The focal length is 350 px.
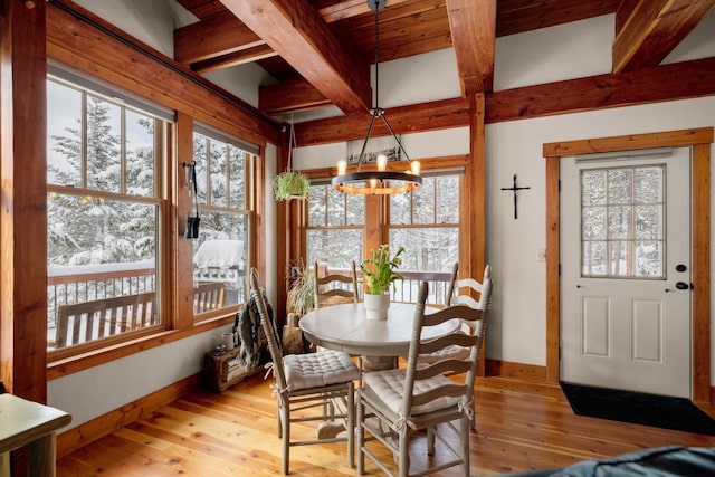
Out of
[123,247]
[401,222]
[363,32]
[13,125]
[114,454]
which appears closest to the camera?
[13,125]

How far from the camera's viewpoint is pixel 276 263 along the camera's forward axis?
163 inches

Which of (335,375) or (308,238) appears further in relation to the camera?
(308,238)

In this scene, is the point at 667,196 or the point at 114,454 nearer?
the point at 114,454

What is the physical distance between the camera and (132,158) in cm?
262

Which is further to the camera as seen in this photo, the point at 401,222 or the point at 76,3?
the point at 401,222

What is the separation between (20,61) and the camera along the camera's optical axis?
177cm

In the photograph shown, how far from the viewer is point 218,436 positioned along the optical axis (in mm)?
2320

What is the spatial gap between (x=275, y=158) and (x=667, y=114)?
12.3 ft

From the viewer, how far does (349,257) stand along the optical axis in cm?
400

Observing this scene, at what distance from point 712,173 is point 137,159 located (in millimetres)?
4481

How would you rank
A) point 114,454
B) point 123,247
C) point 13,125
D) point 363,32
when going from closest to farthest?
point 13,125 → point 114,454 → point 123,247 → point 363,32

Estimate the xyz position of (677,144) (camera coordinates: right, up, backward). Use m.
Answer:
(2.60, 0.76, -2.82)

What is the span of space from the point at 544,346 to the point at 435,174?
1.92 m

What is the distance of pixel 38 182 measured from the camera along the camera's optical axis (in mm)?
1858

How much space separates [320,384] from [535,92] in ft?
10.2

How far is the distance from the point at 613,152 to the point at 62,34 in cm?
411

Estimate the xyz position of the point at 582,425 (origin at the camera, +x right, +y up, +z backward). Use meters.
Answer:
(1.58, -1.31, -2.44)

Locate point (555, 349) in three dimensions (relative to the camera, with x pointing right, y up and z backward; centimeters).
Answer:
(179, -100, -315)

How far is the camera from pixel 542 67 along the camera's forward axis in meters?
3.23

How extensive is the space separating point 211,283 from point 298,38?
2241 mm

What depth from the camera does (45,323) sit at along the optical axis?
189cm

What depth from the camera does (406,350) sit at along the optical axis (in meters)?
1.82
